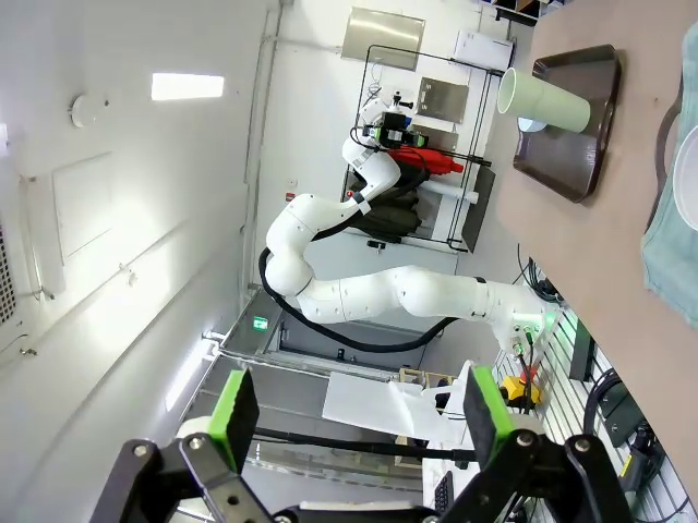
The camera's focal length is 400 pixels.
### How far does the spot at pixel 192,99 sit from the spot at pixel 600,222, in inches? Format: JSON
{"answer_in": 116.1}

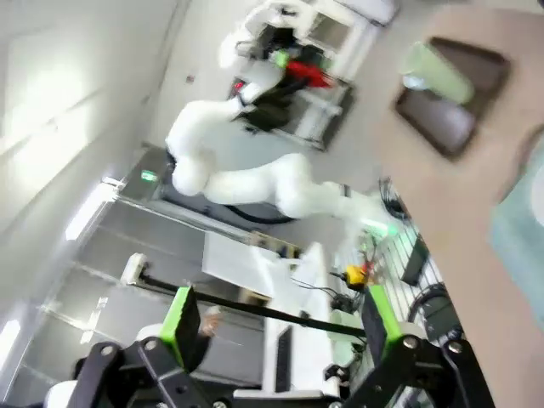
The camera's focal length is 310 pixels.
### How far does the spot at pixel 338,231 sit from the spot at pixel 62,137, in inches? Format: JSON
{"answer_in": 107.2}

